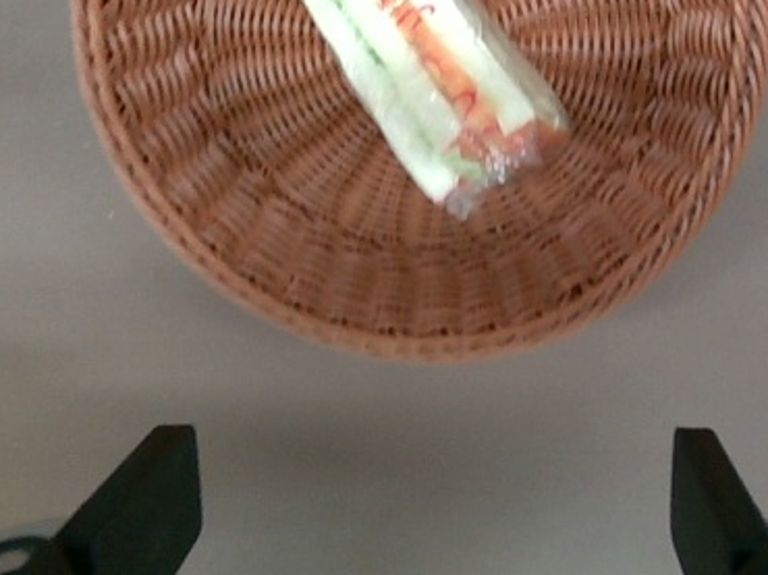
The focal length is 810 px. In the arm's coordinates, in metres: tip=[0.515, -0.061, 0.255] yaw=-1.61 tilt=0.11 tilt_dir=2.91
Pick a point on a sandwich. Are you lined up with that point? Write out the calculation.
Sandwich: at (418, 44)
Where the gripper would land: (484, 150)
Gap right in the image ≈ -0.020 m
Gap up in the image ≈ 0.064 m
Image right, in the arm's axes = (cos(yaw), sin(yaw)) = (cos(-1.61), sin(-1.61)) = (-0.039, -0.999)
Image up, in the arm's axes = (-sin(yaw), cos(yaw)) = (0.999, -0.039)
Move = gap right · image right + gap up · image up = -0.020 · (-0.039, -0.999) + 0.064 · (0.999, -0.039) = (0.065, 0.017) m
New position = tip + move = (0.515, -0.061) + (0.065, 0.017) = (0.580, -0.044) m
Length of the move = √(0.065² + 0.017²) = 0.067 m
Lined up (within 0.02 m)? 0.067 ≥ 0.02, so no
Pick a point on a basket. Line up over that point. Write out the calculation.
Basket: at (208, 212)
Where the gripper would land: (484, 150)
Gap right in the image ≈ -0.127 m
Gap up in the image ≈ -0.019 m
Image right, in the arm's axes = (cos(yaw), sin(yaw)) = (cos(-1.61), sin(-1.61)) = (-0.039, -0.999)
Image up, in the arm's axes = (-sin(yaw), cos(yaw)) = (0.999, -0.039)
Move = gap right · image right + gap up · image up = -0.127 · (-0.039, -0.999) + (-0.019) · (0.999, -0.039) = (-0.014, 0.128) m
New position = tip + move = (0.515, -0.061) + (-0.014, 0.128) = (0.501, 0.067) m
Length of the move = √((-0.014)² + 0.128²) = 0.129 m
Lined up already (within 0.02 m)? 0.129 ≥ 0.02, so no
